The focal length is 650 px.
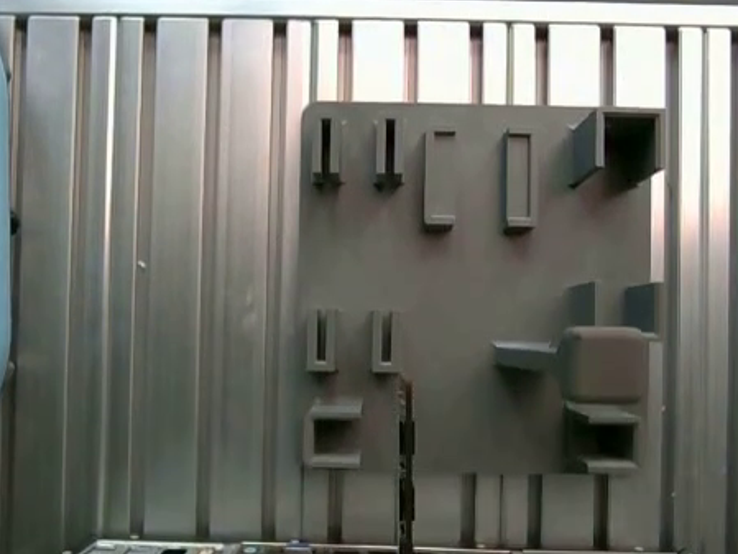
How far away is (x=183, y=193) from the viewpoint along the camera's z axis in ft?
1.290

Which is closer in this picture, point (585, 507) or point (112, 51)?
point (585, 507)

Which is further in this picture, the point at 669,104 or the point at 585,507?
the point at 669,104

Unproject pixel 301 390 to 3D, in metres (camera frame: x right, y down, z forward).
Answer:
(-0.040, 0.067, 0.381)

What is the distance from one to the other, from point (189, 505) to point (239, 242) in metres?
0.159

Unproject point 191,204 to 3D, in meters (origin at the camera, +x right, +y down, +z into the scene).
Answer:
(-0.106, -0.043, 0.392)

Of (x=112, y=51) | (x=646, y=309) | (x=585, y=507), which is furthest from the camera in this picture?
(x=112, y=51)

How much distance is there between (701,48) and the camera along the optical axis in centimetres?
40.7

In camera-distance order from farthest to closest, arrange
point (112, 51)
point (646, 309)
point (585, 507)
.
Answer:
point (112, 51) → point (585, 507) → point (646, 309)

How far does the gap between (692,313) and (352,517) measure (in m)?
0.237

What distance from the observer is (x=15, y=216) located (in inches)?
14.85

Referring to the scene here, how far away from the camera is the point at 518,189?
378mm

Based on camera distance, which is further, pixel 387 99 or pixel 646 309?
pixel 387 99

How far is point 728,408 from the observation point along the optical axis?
383 millimetres

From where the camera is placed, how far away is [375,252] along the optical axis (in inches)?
15.11

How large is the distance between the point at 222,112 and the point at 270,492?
0.229m

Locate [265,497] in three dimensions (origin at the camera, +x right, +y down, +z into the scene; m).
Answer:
(-0.061, 0.131, 0.376)

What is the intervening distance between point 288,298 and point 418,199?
9.6cm

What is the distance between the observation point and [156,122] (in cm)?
39.8

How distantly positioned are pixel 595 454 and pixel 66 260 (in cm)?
32.5

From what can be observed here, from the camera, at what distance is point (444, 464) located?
0.374 metres

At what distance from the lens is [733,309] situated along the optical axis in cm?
39.0
